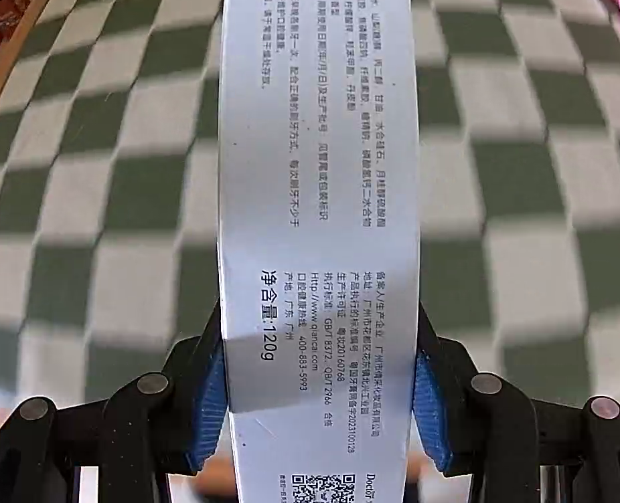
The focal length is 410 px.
> which is nearer, the spot at (x=408, y=121) or the spot at (x=5, y=234)
Reply in plain English.
The closer one is the spot at (x=408, y=121).
> Is the long white toothpaste box at (x=318, y=173) more remote from the camera than the spot at (x=188, y=288)?
Nope.
> Depth check: which is nearer the camera, the spot at (x=144, y=45) or the spot at (x=452, y=408)? Reply in plain English.
The spot at (x=452, y=408).
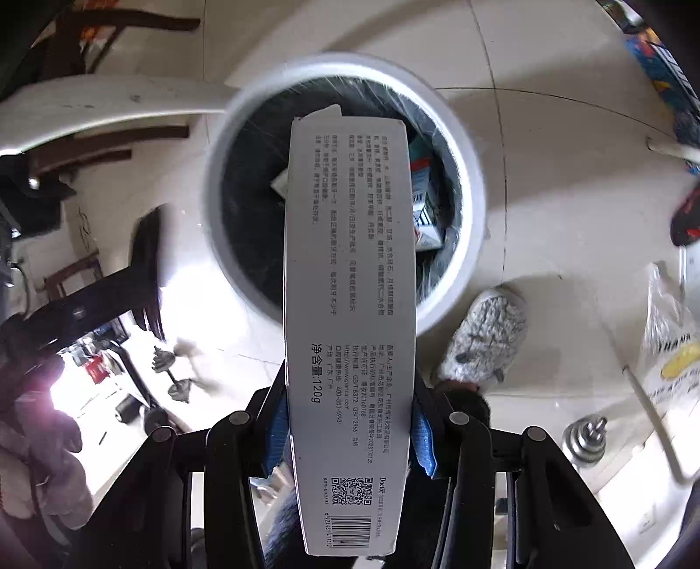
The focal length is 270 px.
> which is nearer, the grey slipper at (x=486, y=337) or the white trash bin at (x=474, y=210)
Reply in plain English.
The closer one is the white trash bin.
> Is the spot at (x=220, y=370) more remote from the camera than the long toothpaste box at (x=350, y=332)?
Yep.
> Depth check: which is nearer the camera, the spot at (x=354, y=154) or the spot at (x=243, y=249)? Reply in plain English.
The spot at (x=354, y=154).
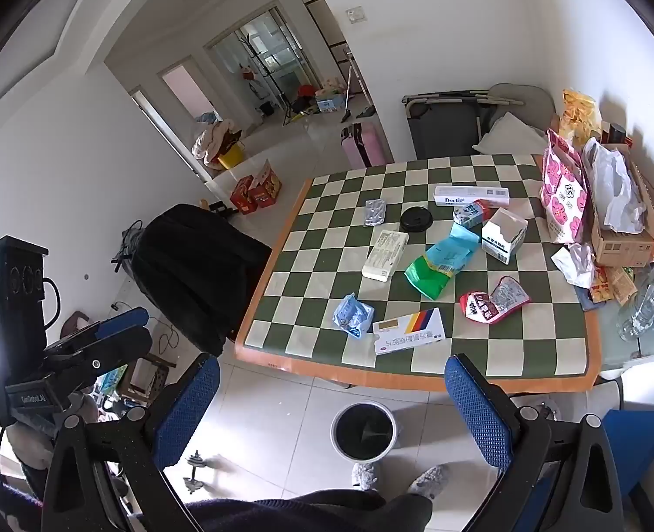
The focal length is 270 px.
> which is nearer, the spot at (x=375, y=314) or the spot at (x=279, y=239)
Reply in plain English.
The closer one is the spot at (x=375, y=314).
> Is the bin at (x=364, y=431) more remote from the camera than the spot at (x=190, y=112)?
Nope.
> Depth check: which is nearer the camera, the spot at (x=323, y=89) or the spot at (x=325, y=377)? Reply in plain English.
The spot at (x=325, y=377).
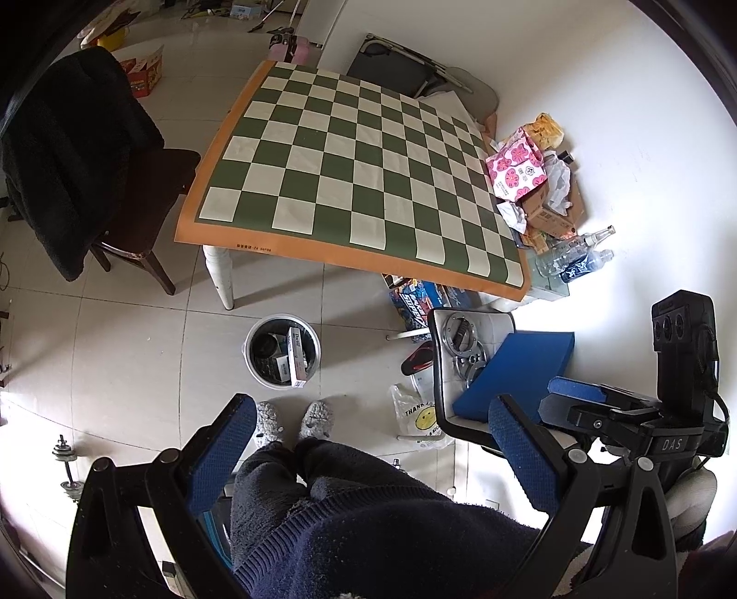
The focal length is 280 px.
> which is nearer, the checkered table at (x=359, y=184) or the plastic bag at (x=419, y=415)
Reply in plain English.
The closer one is the checkered table.
> Is the round grey trash bin at (x=282, y=351) more remote from the camera than the pink flowered pack at (x=518, y=168)?
Yep.
> Depth check: which is nearer the camera, the white chair at (x=447, y=388) or the spot at (x=308, y=281)? Reply in plain English.
The white chair at (x=447, y=388).
